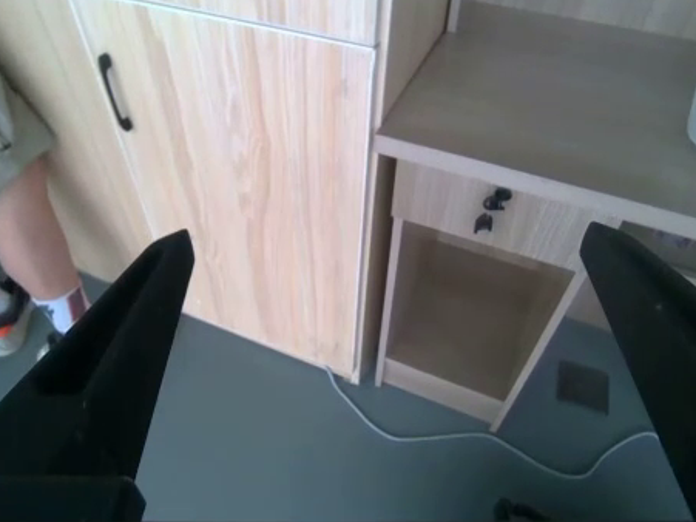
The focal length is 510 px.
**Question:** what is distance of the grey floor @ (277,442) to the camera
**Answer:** Depth: 0.989 m.

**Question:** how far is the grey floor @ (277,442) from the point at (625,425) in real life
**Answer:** Best guess: 0.704 m.

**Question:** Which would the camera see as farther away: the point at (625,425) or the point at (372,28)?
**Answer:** The farther one is the point at (625,425).

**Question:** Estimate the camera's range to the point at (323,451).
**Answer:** I'd say 0.981 m.

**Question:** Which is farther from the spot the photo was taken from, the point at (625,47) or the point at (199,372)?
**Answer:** The point at (199,372).

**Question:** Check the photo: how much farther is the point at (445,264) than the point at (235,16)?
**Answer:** The point at (445,264) is 0.574 m farther back.

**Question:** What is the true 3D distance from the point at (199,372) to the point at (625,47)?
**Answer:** 0.977 m or so.

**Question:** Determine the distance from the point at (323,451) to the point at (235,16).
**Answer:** Looks like 0.775 m.

